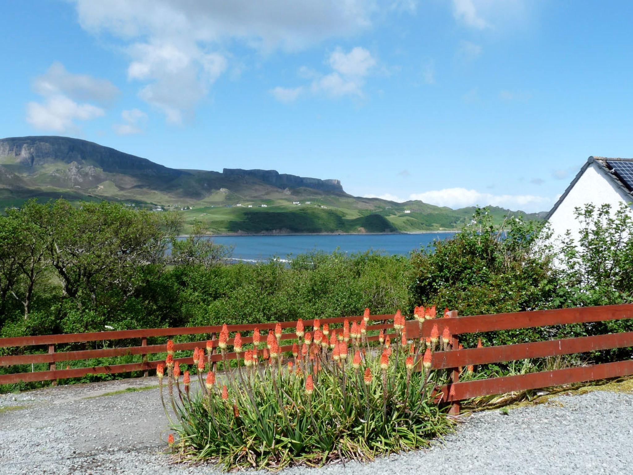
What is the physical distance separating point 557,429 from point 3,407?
836cm

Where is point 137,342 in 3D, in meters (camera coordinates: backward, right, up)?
(-23.55, -9.01, -5.29)

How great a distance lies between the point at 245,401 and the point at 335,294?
52.8 ft

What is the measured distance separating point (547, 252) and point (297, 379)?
7.84 meters

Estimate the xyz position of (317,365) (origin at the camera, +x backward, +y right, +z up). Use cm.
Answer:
(-544, 1, -149)

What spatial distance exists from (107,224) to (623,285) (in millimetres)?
21950

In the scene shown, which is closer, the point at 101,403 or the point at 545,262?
the point at 101,403

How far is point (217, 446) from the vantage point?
4.98m

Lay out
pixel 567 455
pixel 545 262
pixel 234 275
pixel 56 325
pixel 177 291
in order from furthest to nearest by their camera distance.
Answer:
pixel 234 275 → pixel 177 291 → pixel 56 325 → pixel 545 262 → pixel 567 455

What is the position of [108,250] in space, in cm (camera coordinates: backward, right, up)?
(-2259, -1008, -61)

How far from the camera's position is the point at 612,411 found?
18.7ft

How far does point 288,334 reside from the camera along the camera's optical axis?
1081cm

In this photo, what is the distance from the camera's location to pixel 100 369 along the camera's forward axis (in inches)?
404

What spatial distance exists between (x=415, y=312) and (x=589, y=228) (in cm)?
907

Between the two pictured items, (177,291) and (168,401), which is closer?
(168,401)

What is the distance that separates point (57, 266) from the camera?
21.6 metres

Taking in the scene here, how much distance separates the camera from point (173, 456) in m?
5.02

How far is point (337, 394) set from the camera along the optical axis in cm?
512

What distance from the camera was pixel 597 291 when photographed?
8.31 metres

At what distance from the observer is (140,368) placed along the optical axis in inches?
420

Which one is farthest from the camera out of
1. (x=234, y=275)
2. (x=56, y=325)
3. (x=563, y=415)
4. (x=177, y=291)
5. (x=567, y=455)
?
(x=234, y=275)

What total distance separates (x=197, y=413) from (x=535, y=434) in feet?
12.1

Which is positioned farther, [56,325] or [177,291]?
[177,291]
